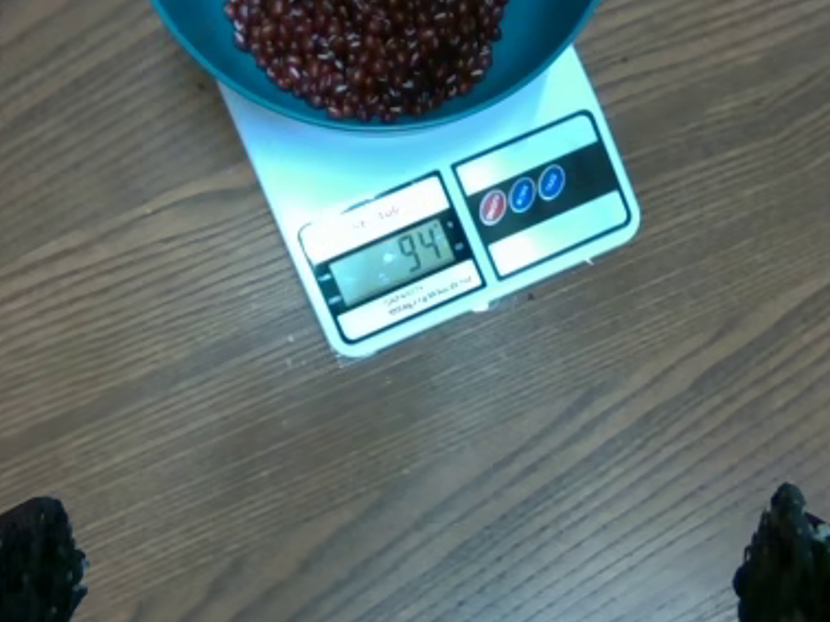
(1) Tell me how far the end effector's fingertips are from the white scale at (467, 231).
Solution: about 23.1 cm
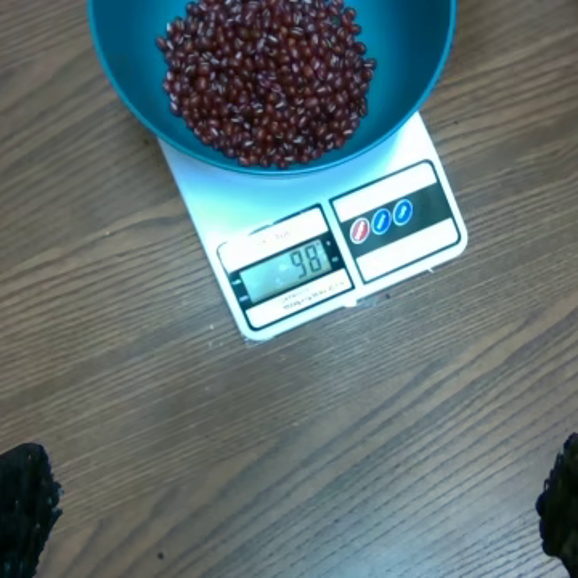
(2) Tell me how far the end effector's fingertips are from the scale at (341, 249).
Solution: about 23.0 cm
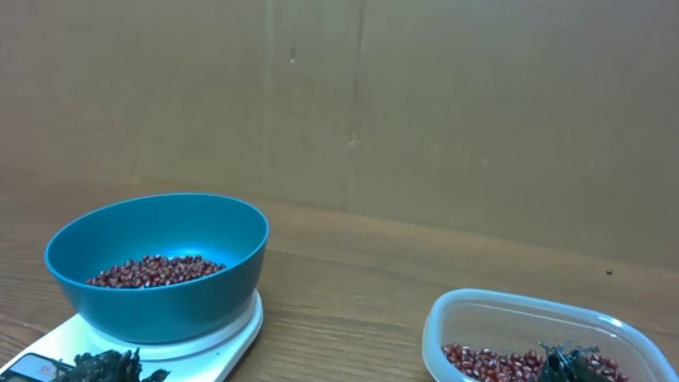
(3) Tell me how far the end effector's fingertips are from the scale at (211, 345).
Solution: about 25.3 cm
